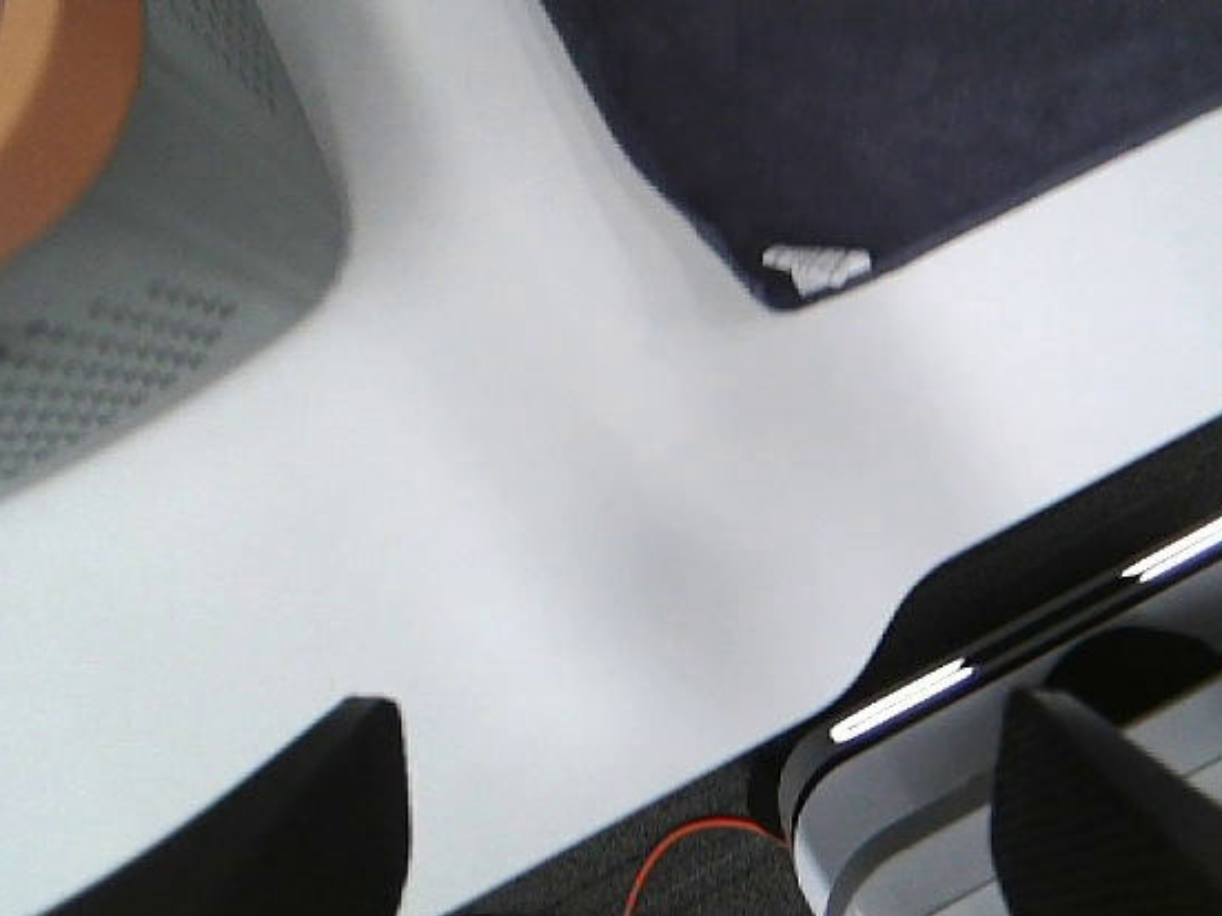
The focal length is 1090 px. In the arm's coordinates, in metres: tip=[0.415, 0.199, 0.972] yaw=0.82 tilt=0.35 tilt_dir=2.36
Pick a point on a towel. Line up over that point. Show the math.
Towel: pixel (968, 109)
Spot straight below the gripper: (674, 566)
Offset right in the picture ≈ 0.095 m
Offset up in the picture ≈ 0.154 m
Picture right, in the arm's axes = (cos(yaw), sin(yaw)) = (cos(0.82), sin(0.82)) = (0.682, 0.731)
Picture up, in the arm's axes = (-sin(yaw), cos(yaw)) = (-0.731, 0.682)
Move = offset right × picture right + offset up × picture up = 0.095 × (0.682, 0.731) + 0.154 × (-0.731, 0.682) = (-0.048, 0.174) m
Goal = tip + move = (0.415, 0.199) + (-0.048, 0.174) = (0.367, 0.373) m
Distance to move = √((-0.048)² + 0.174²) = 0.180 m
Lined up before the move (within 0.02 m)? 0.180 ≥ 0.02, so no
